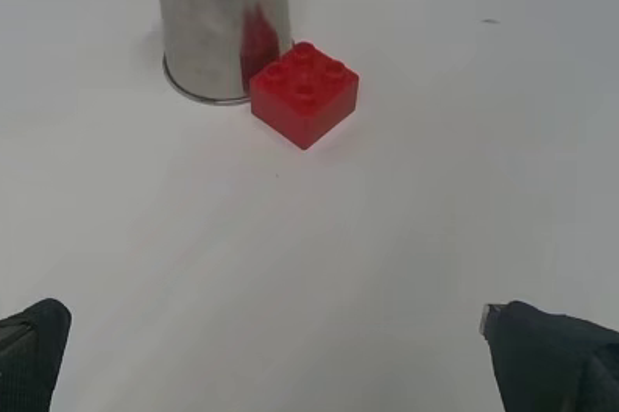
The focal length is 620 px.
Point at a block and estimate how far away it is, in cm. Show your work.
Pixel: (304, 92)
Edge pixels: (267, 66), (340, 120)
Apparent size = √((340 - 267)² + (120 - 66)²) = 91 px
Physical size ≈ 3.7 cm
Depth = focal length · physical size / apparent size = 620 · 3.7 / 91 = 25.2 cm
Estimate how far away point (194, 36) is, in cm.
24.6
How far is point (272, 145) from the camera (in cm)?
25.3
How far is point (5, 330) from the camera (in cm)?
8.5
